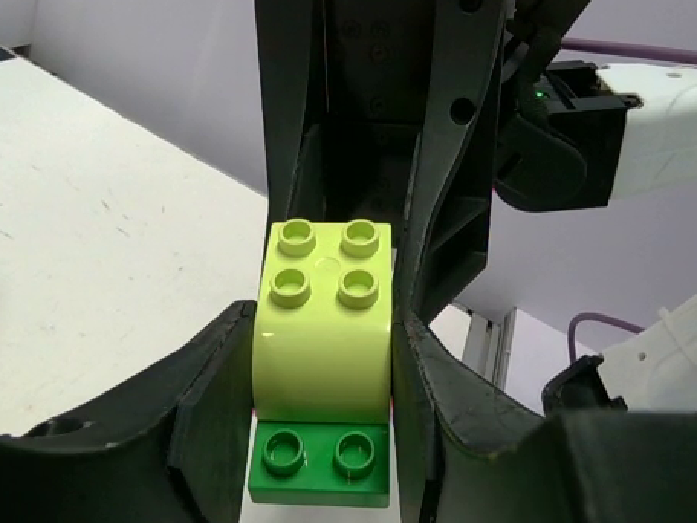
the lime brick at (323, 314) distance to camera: 5.4 inches
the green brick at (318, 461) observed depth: 5.2 inches
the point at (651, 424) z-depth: 1.3 inches
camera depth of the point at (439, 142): 7.1 inches
